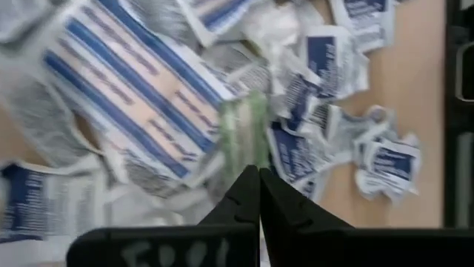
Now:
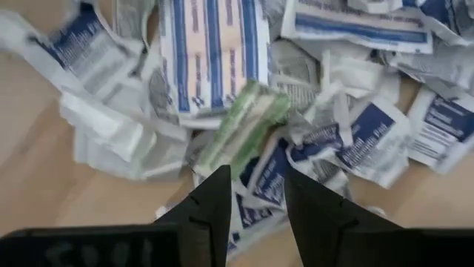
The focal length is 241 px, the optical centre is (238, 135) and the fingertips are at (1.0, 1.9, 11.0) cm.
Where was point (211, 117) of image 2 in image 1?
[210, 160]
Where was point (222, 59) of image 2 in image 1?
[175, 106]
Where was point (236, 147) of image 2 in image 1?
[250, 160]
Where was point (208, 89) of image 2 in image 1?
[187, 140]
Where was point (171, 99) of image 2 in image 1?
[165, 176]
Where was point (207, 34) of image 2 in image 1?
[143, 97]
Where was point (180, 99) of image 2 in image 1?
[172, 168]
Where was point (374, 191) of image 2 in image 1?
[362, 98]
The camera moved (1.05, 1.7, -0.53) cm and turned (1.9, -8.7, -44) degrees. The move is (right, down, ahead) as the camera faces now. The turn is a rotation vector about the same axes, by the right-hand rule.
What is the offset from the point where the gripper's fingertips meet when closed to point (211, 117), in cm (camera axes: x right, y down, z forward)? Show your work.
Same point in image 1: (210, 160)
Lens distortion: small
Without the rotation = (210, 160) rotated by (-1.9, 8.7, 44) degrees = (231, 154)
Disparity in y = 154 - 117 = 37 px
Pixels from centre = 154 - 135 = 19 px
Depth = (focal length * move down - pixels from centre * move ahead) / disparity = (241 * 1.7 - 19 * (-0.53)) / 37 = (409.7 - (-10.07)) / 37 = 419.77 / 37 = 11.3 cm
Right of the camera = (x - centre x) * depth / focal length = (211 - 238) * 11.3 / 241 = -1.3 cm
Down from the camera = (y - centre y) * depth / focal length = (117 - 135) * 11.3 / 241 = -0.8 cm
Offset = (right, down, depth) - fingertips = (-1.3, -0.8, 11.3) - (1.0, 1.9, 11.0) = (-2.3, -2.7, 0.3) cm
If I closed now, would that point be between the fingertips? no
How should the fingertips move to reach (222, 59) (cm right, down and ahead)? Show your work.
Same point in image 1: (175, 106)
Lens distortion: small
Without the rotation = (175, 106) rotated by (-1.9, 8.7, 44) degrees = (243, 92)
Disparity in y = 92 - 59 = 33 px
Pixels from centre = 92 - 135 = -43 px
Depth = (focal length * move down - pixels from centre * move ahead) / disparity = (241 * 1.7 - (-43) * (-0.53)) / 33 = (409.7 - 22.79) / 33 = 386.91 / 33 = 11.7 cm
Right of the camera = (x - centre x) * depth / focal length = (222 - 238) * 11.7 / 241 = -0.8 cm
Down from the camera = (y - centre y) * depth / focal length = (59 - 135) * 11.7 / 241 = -3.7 cm
Offset = (right, down, depth) - fingertips = (-0.8, -3.7, 11.7) - (1.0, 1.9, 11.0) = (-1.8, -5.6, 0.7) cm
If I closed now, would that point be between the fingertips? no
